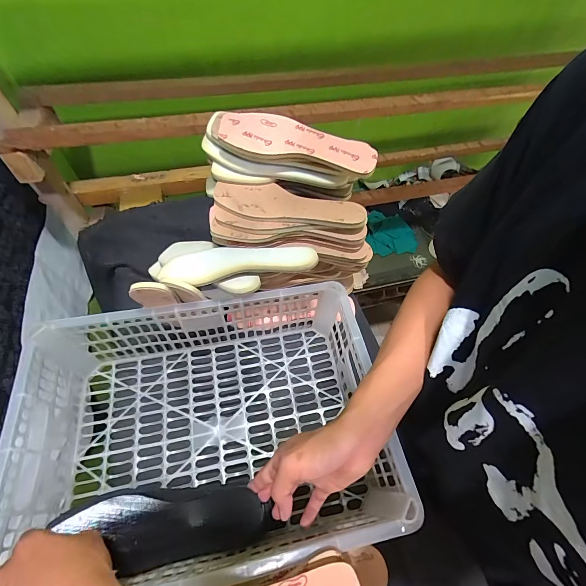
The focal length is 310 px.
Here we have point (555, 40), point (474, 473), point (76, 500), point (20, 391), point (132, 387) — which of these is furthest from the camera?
point (555, 40)

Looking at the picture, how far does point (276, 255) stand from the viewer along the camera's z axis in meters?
0.469

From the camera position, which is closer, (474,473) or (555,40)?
(474,473)

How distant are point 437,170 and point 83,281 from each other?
116.9cm

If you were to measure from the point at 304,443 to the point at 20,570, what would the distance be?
0.256m

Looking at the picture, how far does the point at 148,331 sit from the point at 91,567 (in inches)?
11.25

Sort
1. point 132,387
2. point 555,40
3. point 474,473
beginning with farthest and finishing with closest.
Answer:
1. point 555,40
2. point 132,387
3. point 474,473

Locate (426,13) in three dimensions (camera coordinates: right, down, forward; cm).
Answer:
(35.6, -74.7, 83.7)

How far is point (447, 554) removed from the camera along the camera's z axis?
16.60 inches

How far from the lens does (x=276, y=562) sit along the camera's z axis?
0.313m

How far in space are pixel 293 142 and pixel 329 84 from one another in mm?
365

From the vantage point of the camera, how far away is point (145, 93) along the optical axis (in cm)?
63.1

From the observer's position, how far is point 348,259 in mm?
523

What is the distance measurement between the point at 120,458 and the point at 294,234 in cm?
42.2

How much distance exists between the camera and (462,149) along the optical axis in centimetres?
96.3

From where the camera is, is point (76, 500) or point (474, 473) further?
point (76, 500)

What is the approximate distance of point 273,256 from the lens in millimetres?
470

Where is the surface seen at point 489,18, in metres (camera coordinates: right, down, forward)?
(0.505, -0.705, 0.806)

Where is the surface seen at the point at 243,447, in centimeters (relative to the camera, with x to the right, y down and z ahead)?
(-7.6, 23.6, 47.9)

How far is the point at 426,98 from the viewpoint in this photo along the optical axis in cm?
63.9

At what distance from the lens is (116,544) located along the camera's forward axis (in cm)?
41.0

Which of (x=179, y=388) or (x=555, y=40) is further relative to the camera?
(x=555, y=40)

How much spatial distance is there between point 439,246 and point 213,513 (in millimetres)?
482
